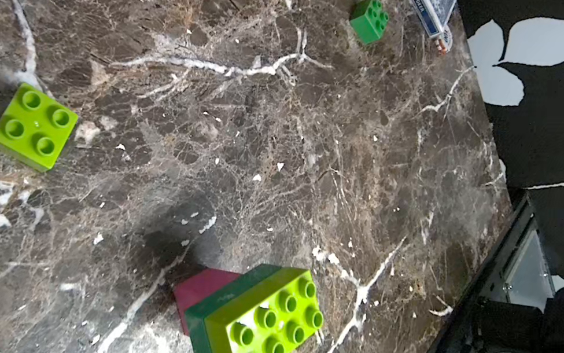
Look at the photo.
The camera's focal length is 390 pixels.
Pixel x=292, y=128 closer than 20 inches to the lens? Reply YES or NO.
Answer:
YES
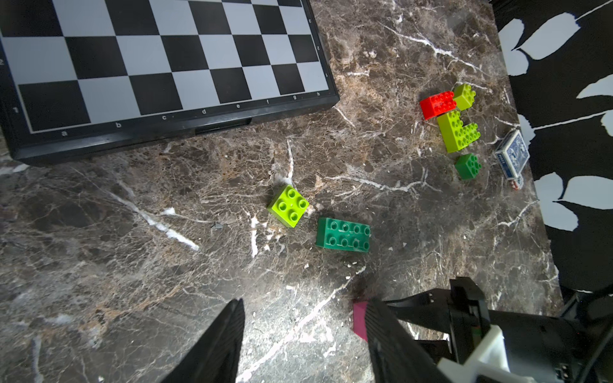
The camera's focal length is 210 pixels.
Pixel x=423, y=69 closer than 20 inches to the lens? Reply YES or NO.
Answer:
YES
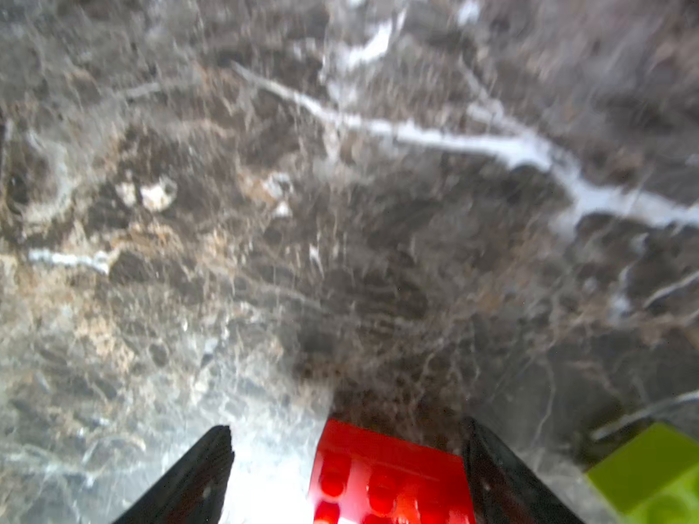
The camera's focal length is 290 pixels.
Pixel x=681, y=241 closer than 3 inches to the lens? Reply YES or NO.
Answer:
NO
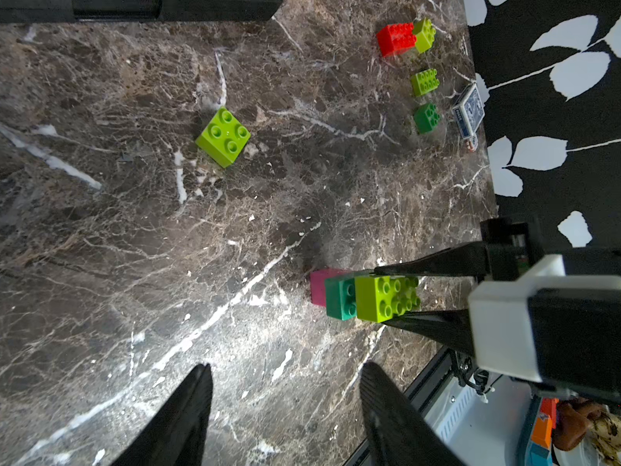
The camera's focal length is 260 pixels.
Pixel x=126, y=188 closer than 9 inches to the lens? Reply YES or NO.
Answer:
YES
